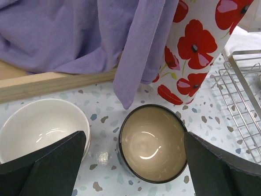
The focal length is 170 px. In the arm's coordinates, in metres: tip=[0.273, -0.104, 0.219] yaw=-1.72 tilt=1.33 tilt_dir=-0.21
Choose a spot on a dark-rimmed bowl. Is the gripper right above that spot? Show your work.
Dark-rimmed bowl: pixel (152, 143)
Going straight down, the gripper lands at: (111, 168)
Gap right in the image ≈ 0.068 m
Gap up in the image ≈ 0.043 m
Image right, in the arm's axes = (cos(yaw), sin(yaw)) = (cos(-1.72), sin(-1.72)) = (-0.149, -0.989)
Image up, in the arm's axes = (-sin(yaw), cos(yaw)) = (0.989, -0.149)
Move = gap right × image right + gap up × image up = 0.068 × (-0.149, -0.989) + 0.043 × (0.989, -0.149) = (0.032, -0.074) m
Goal = tip + move = (0.273, -0.104) + (0.032, -0.074) = (0.305, -0.178) m
Length of the move = √(0.032² + (-0.074)²) = 0.081 m
Lined up (within 0.02 m)? 0.081 ≥ 0.02, so no
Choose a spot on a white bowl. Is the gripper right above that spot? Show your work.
White bowl: pixel (42, 125)
Going straight down, the gripper lands at: (111, 168)
Gap right in the image ≈ -0.121 m
Gap up in the image ≈ 0.055 m
Image right, in the arm's axes = (cos(yaw), sin(yaw)) = (cos(-1.72), sin(-1.72)) = (-0.149, -0.989)
Image up, in the arm's axes = (-sin(yaw), cos(yaw)) = (0.989, -0.149)
Move = gap right × image right + gap up × image up = -0.121 × (-0.149, -0.989) + 0.055 × (0.989, -0.149) = (0.072, 0.111) m
Goal = tip + move = (0.273, -0.104) + (0.072, 0.111) = (0.345, 0.007) m
Length of the move = √(0.072² + 0.111²) = 0.132 m
Lined up (within 0.02 m)? 0.132 ≥ 0.02, so no
